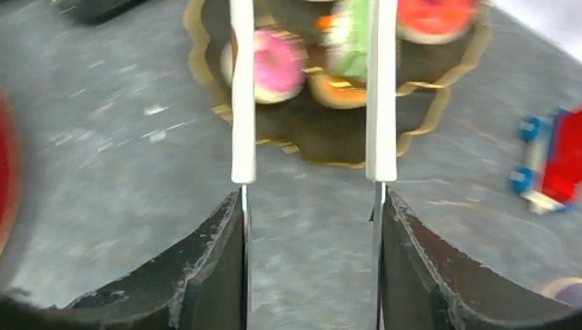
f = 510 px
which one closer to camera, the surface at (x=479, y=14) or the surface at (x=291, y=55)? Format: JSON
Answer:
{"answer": "surface at (x=479, y=14)"}
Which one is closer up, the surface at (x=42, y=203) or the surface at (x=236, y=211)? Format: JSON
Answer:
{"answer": "surface at (x=236, y=211)"}
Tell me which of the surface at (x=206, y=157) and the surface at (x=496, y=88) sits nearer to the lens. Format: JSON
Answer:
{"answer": "surface at (x=206, y=157)"}
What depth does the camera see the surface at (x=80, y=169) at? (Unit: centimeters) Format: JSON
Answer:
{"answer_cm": 41.5}
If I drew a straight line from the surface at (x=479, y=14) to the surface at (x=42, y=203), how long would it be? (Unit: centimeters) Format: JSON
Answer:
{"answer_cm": 36.6}
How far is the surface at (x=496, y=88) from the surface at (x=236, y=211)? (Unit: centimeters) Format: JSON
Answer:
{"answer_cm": 50.7}
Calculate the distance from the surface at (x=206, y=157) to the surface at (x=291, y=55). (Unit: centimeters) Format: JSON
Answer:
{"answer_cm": 11.6}
